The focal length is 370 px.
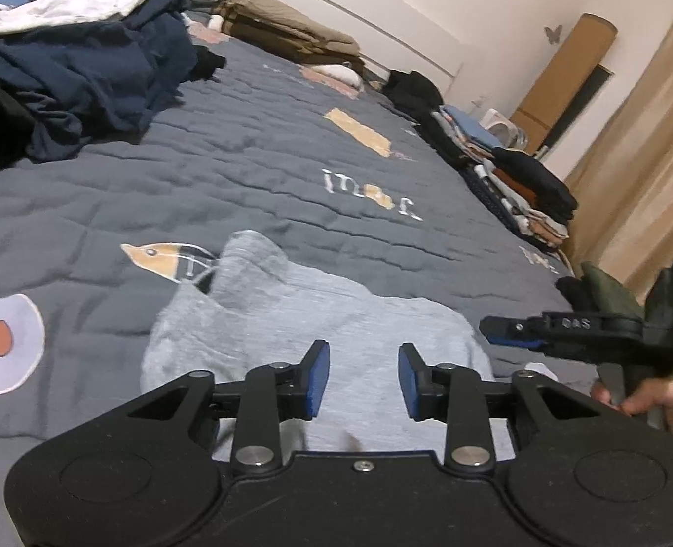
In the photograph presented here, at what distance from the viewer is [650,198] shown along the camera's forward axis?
118.5 cm

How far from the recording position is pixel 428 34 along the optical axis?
1.563 metres

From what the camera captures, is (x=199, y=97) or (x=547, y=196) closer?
(x=199, y=97)

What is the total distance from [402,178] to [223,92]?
0.405 metres

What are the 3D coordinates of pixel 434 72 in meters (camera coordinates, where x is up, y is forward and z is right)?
(1.074, 1.715, 0.510)

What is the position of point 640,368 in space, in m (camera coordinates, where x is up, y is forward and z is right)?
(-0.078, 0.209, 0.235)

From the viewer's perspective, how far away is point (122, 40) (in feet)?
1.004

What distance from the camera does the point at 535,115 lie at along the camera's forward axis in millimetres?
1804

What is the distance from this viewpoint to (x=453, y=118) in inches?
47.97

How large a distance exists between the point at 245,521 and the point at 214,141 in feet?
1.533

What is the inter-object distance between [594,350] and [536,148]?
201.1 centimetres

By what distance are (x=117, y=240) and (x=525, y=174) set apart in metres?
1.045

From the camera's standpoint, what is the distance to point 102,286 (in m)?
0.211

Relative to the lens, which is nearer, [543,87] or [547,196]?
[547,196]

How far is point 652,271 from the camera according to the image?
3.797 feet

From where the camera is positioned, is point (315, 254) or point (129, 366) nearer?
point (129, 366)

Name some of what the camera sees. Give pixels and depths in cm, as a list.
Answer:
- bed [265, 162]: 47.5 cm
- grey garment [305, 315]: 28.1 cm

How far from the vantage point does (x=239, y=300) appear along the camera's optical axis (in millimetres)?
249
